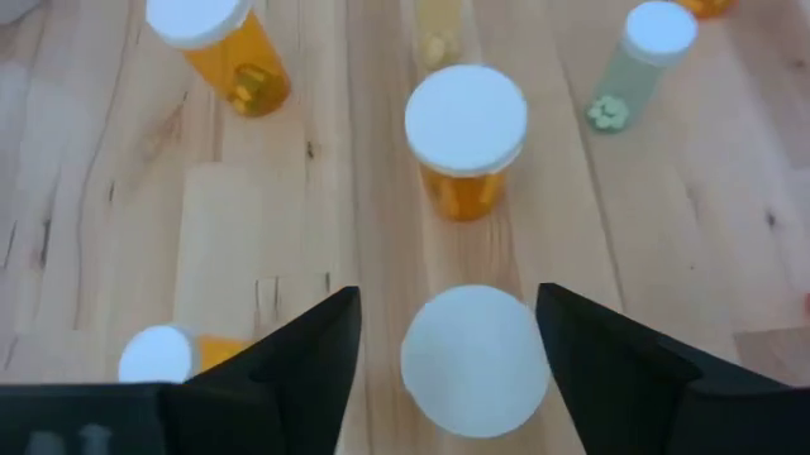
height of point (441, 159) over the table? approx. 6.2 cm
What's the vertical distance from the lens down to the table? approx. 20.1 cm
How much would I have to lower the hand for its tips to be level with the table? approx. 9.1 cm
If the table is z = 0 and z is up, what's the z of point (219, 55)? approx. 5.2 cm
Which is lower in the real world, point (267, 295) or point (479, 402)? point (267, 295)
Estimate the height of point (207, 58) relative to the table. approx. 5.2 cm
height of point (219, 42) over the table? approx. 5.8 cm
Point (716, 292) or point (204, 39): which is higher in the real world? point (204, 39)
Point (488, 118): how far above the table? approx. 6.4 cm
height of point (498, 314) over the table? approx. 6.5 cm
